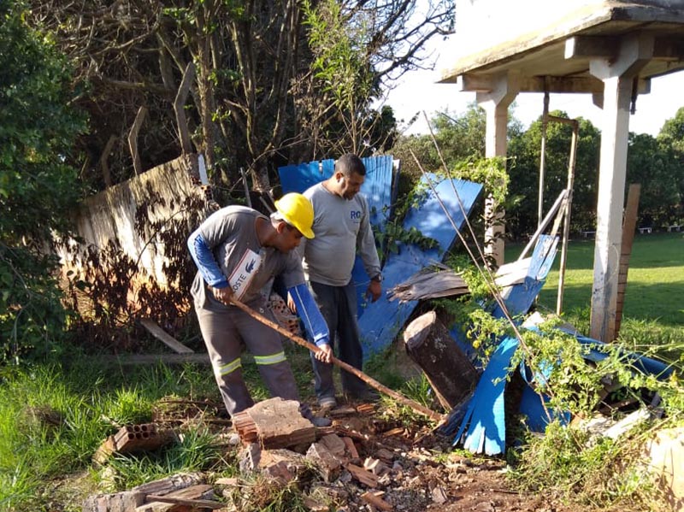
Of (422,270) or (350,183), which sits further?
(422,270)

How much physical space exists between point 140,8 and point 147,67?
171 cm

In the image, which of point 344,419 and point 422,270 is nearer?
point 344,419

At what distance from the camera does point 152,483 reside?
109 inches

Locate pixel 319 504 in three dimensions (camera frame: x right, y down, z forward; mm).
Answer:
(-112, 1229, 2625)

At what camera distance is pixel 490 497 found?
9.77ft

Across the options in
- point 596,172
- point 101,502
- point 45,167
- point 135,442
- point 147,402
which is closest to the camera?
point 101,502

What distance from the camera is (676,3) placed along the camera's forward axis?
14.0 feet

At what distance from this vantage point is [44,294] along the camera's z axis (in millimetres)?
4730

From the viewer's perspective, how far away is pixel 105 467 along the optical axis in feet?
10.2

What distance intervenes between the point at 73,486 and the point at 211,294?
1387 mm

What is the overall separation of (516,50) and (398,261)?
240 centimetres

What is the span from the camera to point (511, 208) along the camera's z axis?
17.6ft

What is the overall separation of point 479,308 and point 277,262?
5.41ft

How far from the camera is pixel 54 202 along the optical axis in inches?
209

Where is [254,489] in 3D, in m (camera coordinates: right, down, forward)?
(-0.44, 1.17, 2.65)

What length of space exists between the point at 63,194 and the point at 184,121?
1.39m

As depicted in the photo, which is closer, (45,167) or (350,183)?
(350,183)

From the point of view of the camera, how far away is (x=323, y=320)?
365cm

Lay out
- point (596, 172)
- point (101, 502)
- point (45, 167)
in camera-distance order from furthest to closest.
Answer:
1. point (596, 172)
2. point (45, 167)
3. point (101, 502)

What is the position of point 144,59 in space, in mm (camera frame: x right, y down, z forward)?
(-3167, -3147, 8500)

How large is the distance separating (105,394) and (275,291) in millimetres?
1675

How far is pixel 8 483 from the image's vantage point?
2.98m
